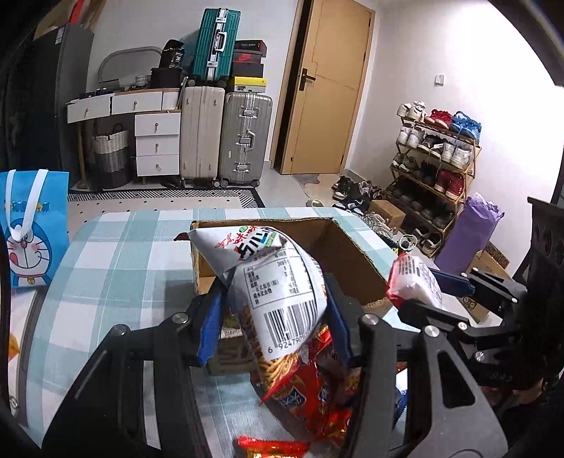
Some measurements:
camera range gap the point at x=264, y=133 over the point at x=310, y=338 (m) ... 1.563
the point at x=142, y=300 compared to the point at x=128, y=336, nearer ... point at x=128, y=336
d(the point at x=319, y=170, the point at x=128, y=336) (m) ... 2.627
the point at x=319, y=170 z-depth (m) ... 2.534
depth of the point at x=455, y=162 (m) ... 1.049
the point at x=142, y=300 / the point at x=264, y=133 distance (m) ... 1.614
